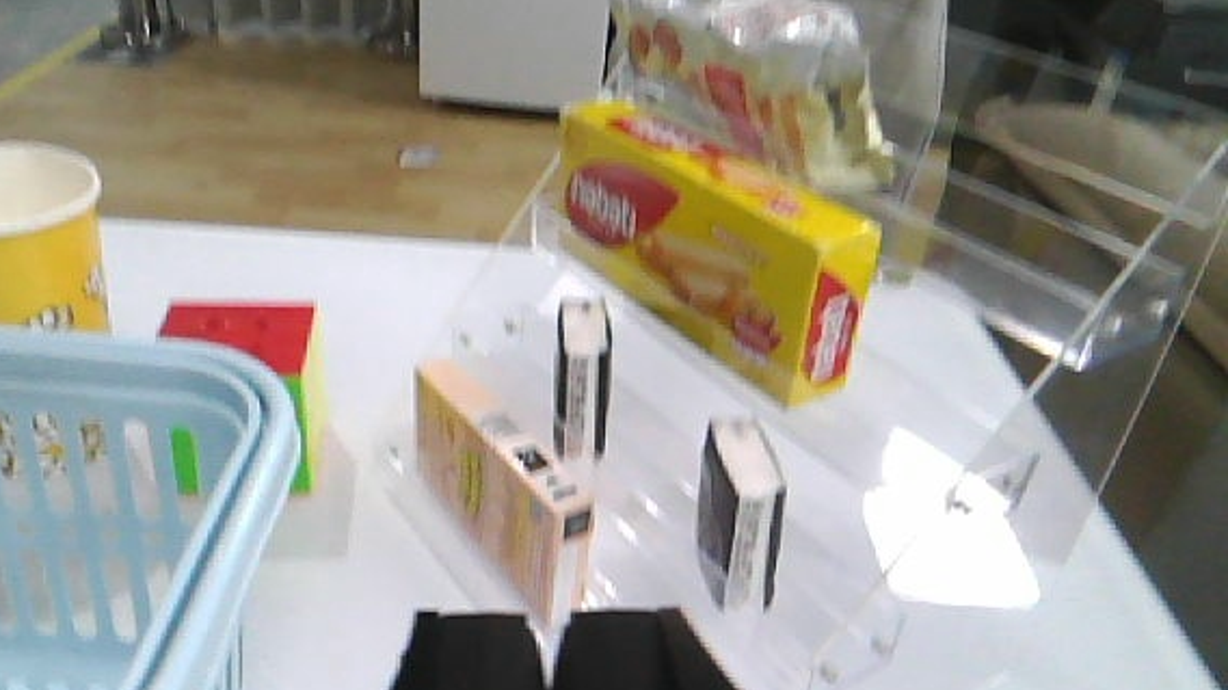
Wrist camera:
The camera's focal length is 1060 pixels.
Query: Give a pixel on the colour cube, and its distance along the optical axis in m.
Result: 251,327, 0.642 m
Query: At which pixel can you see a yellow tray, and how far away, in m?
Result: I don't see any yellow tray in this image.
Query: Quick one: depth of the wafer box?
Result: Looks like 0.497 m.
